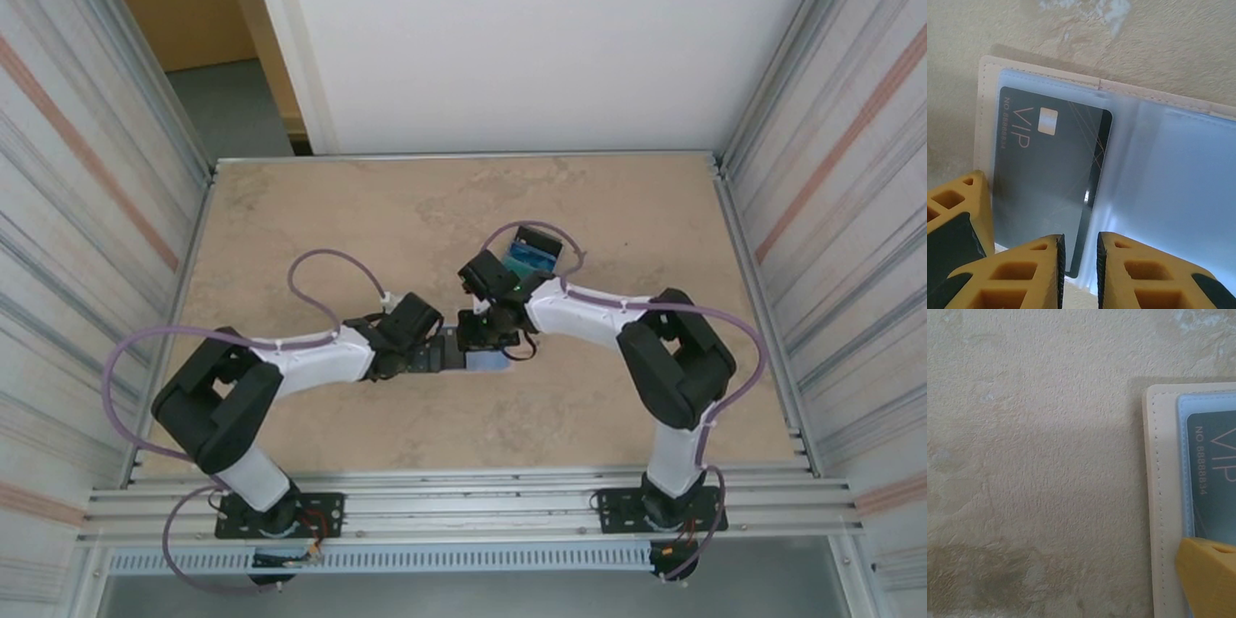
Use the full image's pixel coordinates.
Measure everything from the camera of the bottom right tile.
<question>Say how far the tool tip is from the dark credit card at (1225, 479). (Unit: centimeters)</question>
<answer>Around 7.1 centimeters, I'd say.</answer>
